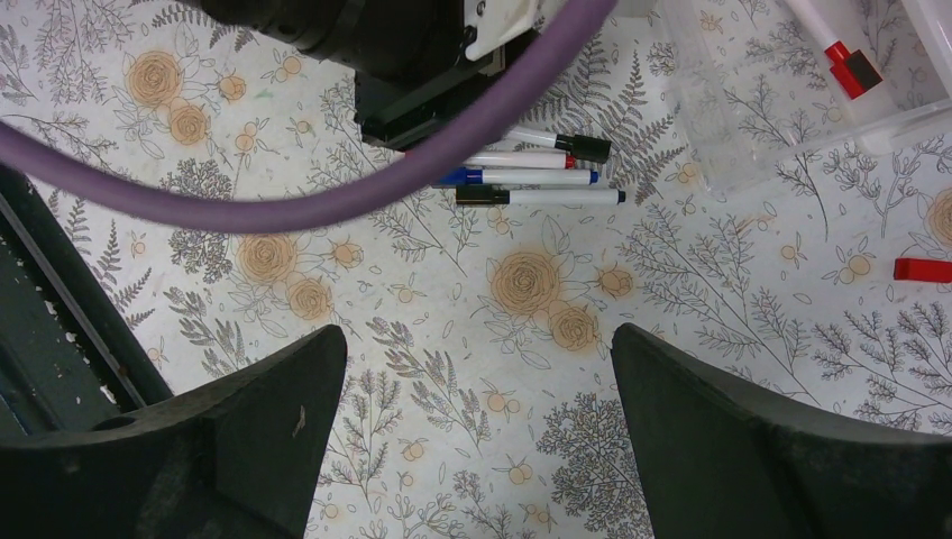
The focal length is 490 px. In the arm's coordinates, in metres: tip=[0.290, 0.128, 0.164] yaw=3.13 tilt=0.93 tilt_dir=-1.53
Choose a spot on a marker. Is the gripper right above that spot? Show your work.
Marker: pixel (474, 195)
Spot straight below the gripper: (501, 317)
Error right in the image: about -0.016 m
Error up in the image: about 0.075 m
Image right, in the arm's axes = (cos(yaw), sin(yaw)) = (cos(3.13), sin(3.13)) = (-1.000, 0.012)
Image up, in the arm's axes = (-sin(yaw), cos(yaw)) = (-0.012, -1.000)
Move = error right * image right + error up * image up = -0.016 * (-1.000, 0.012) + 0.075 * (-0.012, -1.000) = (0.015, -0.075) m
Goal = tip + move = (0.290, 0.128) + (0.015, -0.075) = (0.305, 0.053) m
Length of the move = sqrt(0.015^2 + (-0.075)^2) = 0.076 m
Lined up (within 0.02 m)? 0.076 >= 0.02, so no
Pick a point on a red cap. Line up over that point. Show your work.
Red cap: pixel (914, 270)
Spot straight below the gripper: (501, 317)
Error right in the image: about 0.243 m
Error up in the image: about 0.026 m
Image right, in the arm's axes = (cos(yaw), sin(yaw)) = (cos(3.13), sin(3.13)) = (-1.000, 0.012)
Image up, in the arm's axes = (-sin(yaw), cos(yaw)) = (-0.012, -1.000)
Move = error right * image right + error up * image up = 0.243 * (-1.000, 0.012) + 0.026 * (-0.012, -1.000) = (-0.243, -0.023) m
Goal = tip + move = (0.290, 0.128) + (-0.243, -0.023) = (0.047, 0.105) m
Length of the move = sqrt((-0.243)^2 + (-0.023)^2) = 0.244 m
Already lined up (within 0.02 m)? 0.244 >= 0.02, so no
